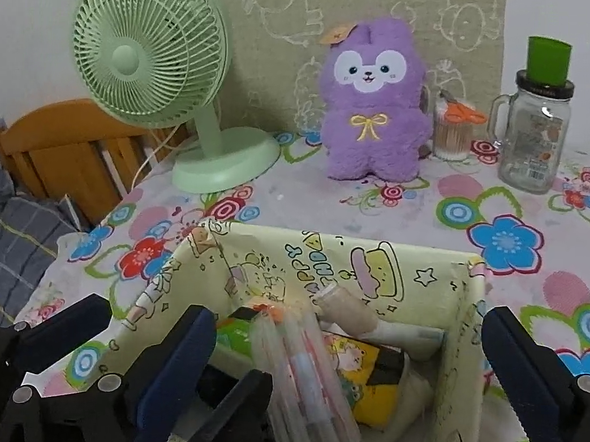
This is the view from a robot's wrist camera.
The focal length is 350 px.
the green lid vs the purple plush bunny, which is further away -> the purple plush bunny
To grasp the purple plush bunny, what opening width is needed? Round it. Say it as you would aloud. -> twelve centimetres
